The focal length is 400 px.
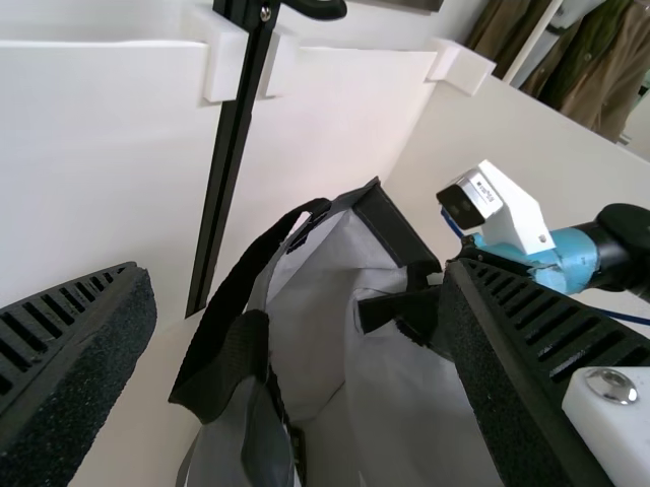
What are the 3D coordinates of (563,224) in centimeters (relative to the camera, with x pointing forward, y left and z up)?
(70.3, -42.6, 2.2)

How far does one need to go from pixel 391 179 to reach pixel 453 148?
6.09 inches

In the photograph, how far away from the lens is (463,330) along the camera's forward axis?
99 millimetres

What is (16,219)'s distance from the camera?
0.291 m

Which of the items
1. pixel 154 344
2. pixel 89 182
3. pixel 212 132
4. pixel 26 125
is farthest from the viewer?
pixel 154 344

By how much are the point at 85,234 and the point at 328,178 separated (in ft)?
1.296

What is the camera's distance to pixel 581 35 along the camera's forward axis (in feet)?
3.302

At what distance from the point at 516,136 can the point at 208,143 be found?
0.564 meters

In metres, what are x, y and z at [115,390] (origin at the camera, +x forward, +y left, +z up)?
(0.093, 0.050, -0.036)

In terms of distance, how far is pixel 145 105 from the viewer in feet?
1.032

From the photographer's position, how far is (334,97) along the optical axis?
523 millimetres

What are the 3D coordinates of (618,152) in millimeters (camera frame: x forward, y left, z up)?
(624, -466, 135)

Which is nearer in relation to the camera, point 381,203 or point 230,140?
point 381,203

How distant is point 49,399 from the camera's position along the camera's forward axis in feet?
0.227

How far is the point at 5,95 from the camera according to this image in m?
0.238

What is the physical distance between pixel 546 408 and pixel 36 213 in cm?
35.2

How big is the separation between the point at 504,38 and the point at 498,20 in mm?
53

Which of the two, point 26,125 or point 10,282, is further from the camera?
point 10,282

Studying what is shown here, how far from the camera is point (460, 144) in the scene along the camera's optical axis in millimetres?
774

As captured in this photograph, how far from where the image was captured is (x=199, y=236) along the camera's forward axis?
1.591ft

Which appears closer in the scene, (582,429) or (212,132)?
(582,429)

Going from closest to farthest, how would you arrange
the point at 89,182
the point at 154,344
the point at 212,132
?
the point at 89,182, the point at 212,132, the point at 154,344

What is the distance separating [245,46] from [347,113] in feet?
0.849
